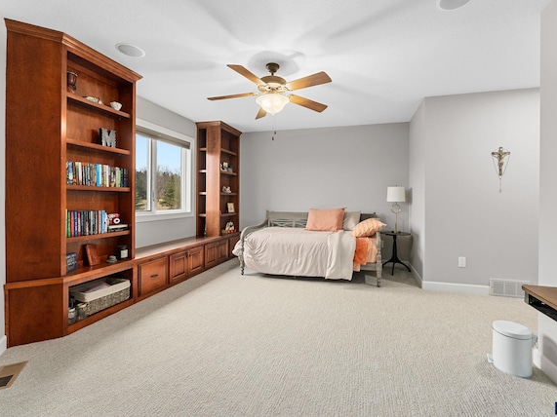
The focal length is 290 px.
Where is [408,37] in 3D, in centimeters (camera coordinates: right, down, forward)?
(108, -142, 234)

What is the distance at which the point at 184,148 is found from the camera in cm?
501

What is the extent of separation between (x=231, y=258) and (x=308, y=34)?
4.17 m

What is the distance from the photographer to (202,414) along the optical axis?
5.11 ft

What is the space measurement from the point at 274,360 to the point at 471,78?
349 centimetres

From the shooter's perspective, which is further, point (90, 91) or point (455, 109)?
point (455, 109)

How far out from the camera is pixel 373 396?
1.69 metres

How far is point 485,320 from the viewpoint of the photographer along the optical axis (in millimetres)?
2755

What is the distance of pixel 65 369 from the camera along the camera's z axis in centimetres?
199

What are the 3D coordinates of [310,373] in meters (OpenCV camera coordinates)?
(0.22, 1.11, 1.92)

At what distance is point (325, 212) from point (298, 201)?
0.79 m

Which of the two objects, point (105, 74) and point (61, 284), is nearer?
point (61, 284)

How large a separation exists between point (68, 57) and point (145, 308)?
8.38 ft

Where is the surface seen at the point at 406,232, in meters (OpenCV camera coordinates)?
(2.28, 0.42, 5.03)

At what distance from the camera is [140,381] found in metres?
1.85

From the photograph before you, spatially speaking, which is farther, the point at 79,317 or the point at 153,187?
the point at 153,187

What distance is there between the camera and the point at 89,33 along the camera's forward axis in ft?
7.96

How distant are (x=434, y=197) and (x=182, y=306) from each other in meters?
3.39

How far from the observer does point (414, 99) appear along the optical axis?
387 centimetres

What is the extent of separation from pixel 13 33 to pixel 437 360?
4133 millimetres

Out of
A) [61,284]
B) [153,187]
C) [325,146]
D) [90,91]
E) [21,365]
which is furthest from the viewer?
[325,146]

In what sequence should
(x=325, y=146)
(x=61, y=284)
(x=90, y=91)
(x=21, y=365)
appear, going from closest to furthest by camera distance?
(x=21, y=365)
(x=61, y=284)
(x=90, y=91)
(x=325, y=146)

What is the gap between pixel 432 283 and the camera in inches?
147
